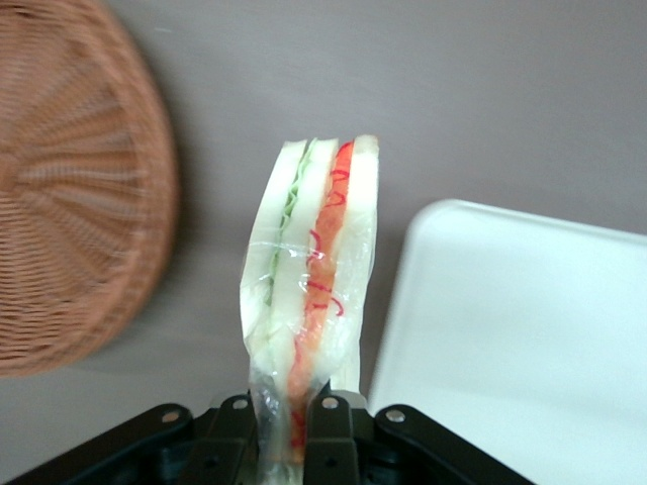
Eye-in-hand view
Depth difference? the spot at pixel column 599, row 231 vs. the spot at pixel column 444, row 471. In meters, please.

0.211 m.

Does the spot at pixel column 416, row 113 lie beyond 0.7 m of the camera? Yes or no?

No.

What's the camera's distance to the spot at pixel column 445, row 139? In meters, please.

0.292 m.

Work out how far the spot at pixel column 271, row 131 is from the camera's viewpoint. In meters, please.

0.293 m.

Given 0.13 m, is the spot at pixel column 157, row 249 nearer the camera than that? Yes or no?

No.

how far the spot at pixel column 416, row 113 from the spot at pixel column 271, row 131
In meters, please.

0.108 m.

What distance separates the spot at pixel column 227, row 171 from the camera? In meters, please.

0.300 m.

